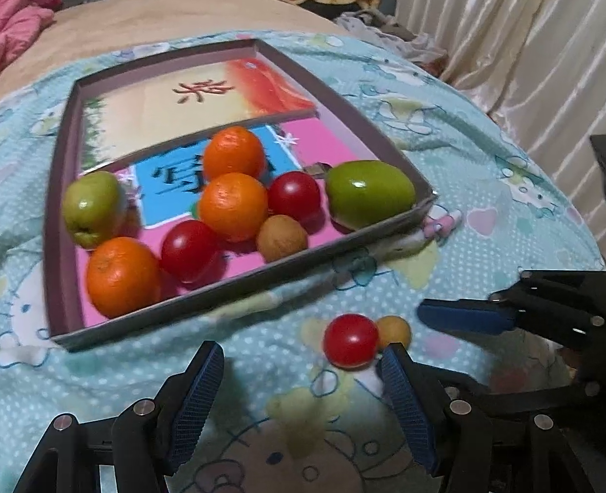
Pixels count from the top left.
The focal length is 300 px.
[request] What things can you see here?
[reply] A shallow box of colorful round fruit-like items, a few more on a patterned blue cloth, black gripper parts and a pale curtain.
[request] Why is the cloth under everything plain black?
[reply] It isn't; it's pale blue with a cartoon print.
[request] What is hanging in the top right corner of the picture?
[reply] A pale, pleated curtain
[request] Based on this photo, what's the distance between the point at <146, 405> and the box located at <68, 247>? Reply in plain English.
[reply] Straight line: 129 millimetres.
